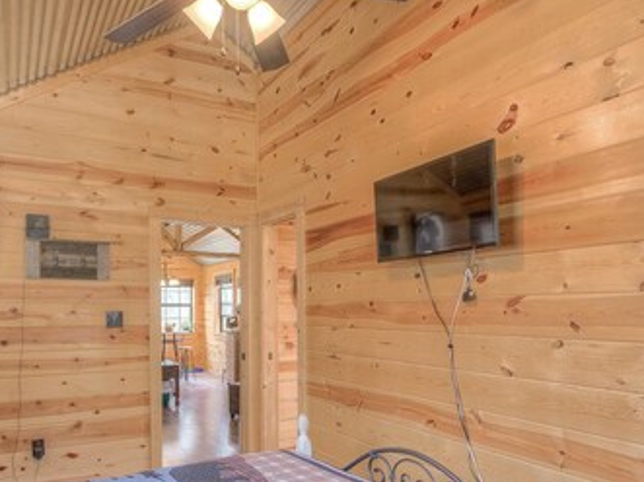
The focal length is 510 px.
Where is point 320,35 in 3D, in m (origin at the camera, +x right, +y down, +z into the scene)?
(-0.06, -1.42, 3.88)

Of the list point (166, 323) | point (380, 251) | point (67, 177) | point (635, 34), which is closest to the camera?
point (635, 34)

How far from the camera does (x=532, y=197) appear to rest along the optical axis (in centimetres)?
237

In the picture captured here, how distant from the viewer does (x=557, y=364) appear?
2.18 metres

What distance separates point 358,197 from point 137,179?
1.72 metres

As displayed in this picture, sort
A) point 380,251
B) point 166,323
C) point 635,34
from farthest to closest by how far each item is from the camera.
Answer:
point 166,323, point 380,251, point 635,34

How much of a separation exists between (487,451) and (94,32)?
3.37 metres

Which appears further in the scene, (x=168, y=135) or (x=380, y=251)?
(x=168, y=135)

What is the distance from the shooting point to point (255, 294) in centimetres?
424

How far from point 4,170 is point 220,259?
728cm

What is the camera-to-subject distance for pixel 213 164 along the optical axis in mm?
4194

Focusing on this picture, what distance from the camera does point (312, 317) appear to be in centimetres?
365

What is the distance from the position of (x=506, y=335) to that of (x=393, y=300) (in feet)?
2.39

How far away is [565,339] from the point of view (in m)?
2.17

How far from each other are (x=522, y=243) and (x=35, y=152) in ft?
10.3

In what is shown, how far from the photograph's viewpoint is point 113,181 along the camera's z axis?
3.72 meters

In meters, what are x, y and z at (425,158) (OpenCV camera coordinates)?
(0.51, -0.41, 2.90)

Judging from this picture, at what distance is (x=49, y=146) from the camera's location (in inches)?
138

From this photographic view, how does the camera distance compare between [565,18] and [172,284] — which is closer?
[565,18]

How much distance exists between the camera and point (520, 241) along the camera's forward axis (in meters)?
2.37

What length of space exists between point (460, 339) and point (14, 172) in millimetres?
3057

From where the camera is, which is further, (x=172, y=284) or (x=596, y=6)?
(x=172, y=284)

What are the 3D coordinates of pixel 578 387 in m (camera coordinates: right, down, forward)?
(0.98, 0.59, 2.10)
